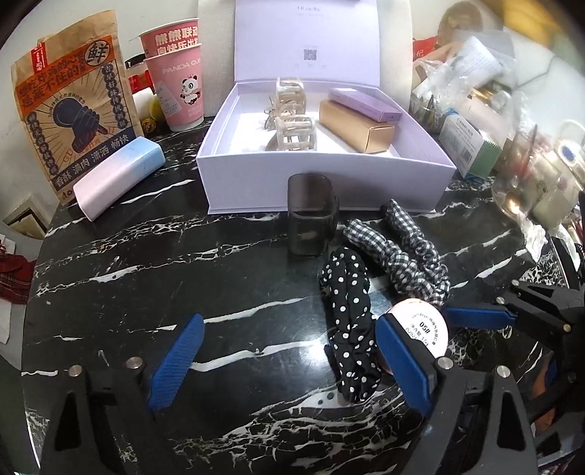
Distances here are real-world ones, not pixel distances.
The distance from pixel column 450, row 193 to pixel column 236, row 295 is 0.269 m.
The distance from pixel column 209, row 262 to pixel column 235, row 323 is 0.053 m.
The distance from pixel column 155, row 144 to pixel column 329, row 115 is 0.224 m.
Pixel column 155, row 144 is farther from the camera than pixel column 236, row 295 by 0.073 m.
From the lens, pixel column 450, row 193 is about 0.239 m away.
